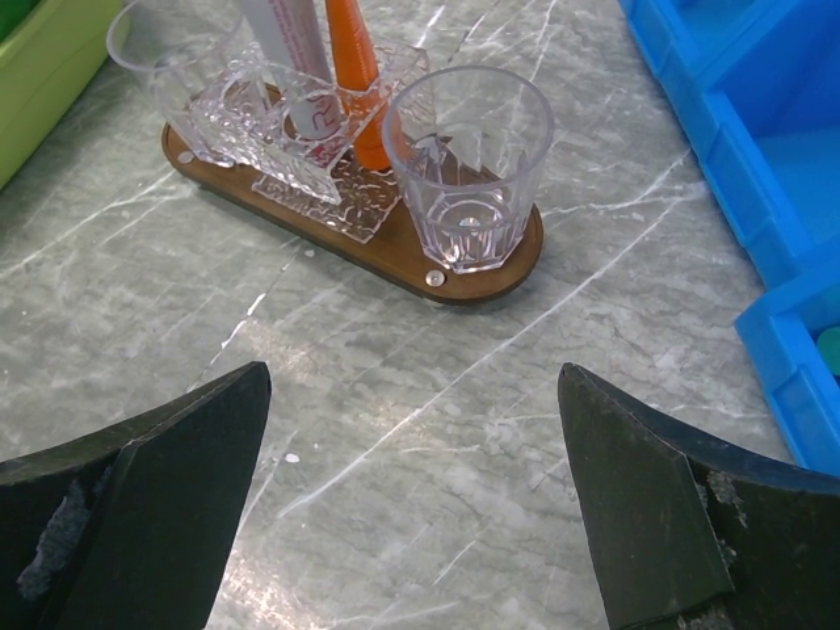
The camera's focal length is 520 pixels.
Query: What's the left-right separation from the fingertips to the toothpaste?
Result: 7.4 cm to the left, more or less.
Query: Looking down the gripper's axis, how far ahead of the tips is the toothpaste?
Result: The toothpaste: 21.1 cm.
